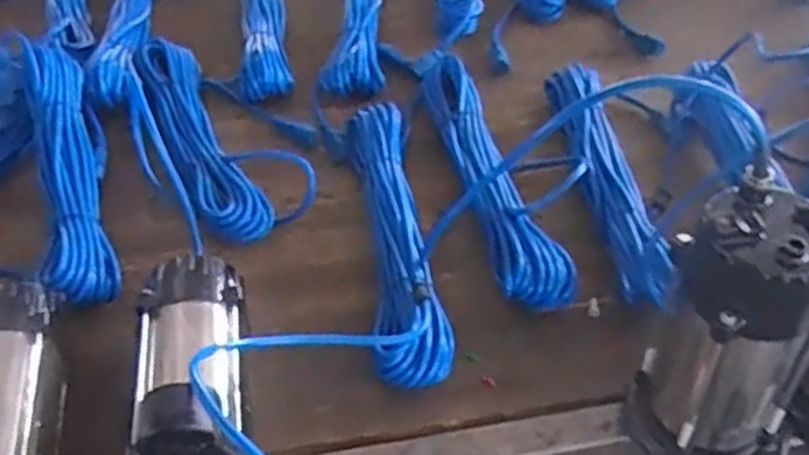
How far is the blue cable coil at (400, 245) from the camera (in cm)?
81.6
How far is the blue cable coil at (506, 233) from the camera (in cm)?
86.4
